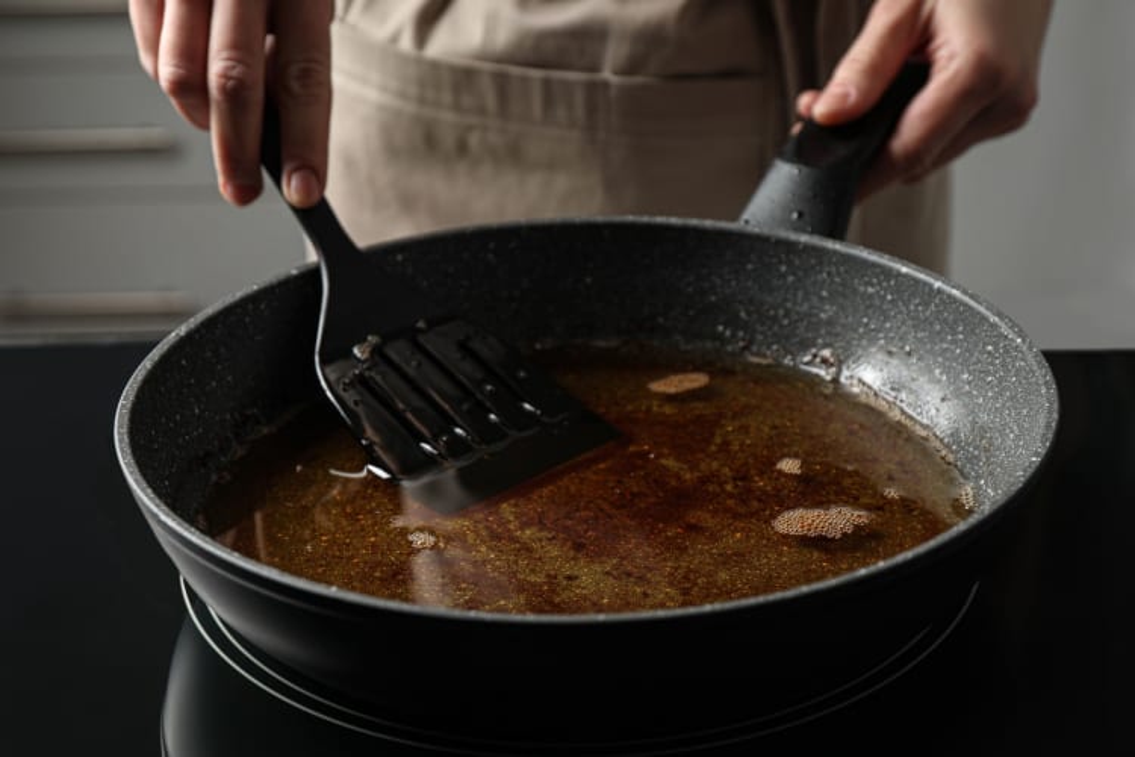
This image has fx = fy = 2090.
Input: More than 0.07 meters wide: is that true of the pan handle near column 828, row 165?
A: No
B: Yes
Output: A
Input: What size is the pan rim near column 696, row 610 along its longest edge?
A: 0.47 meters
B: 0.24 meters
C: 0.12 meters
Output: B
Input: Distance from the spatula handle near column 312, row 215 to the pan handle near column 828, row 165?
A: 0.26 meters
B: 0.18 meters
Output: B
